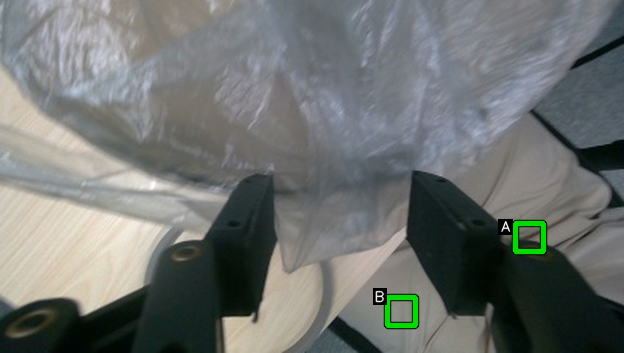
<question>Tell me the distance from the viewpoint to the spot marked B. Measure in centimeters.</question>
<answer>42.6</answer>
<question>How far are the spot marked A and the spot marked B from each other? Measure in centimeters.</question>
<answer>20.0</answer>
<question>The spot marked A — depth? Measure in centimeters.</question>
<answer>42.7</answer>
